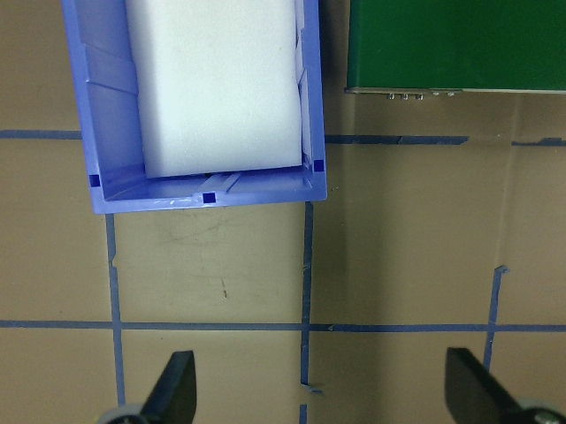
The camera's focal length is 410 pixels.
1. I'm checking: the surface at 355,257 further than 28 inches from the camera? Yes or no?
No
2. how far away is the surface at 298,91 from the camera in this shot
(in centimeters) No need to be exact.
44 centimeters
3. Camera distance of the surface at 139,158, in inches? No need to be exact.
17 inches
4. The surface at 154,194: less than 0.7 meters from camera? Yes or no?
Yes
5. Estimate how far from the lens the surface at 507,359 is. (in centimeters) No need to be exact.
53 centimeters
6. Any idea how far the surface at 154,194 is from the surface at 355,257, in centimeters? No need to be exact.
26 centimeters
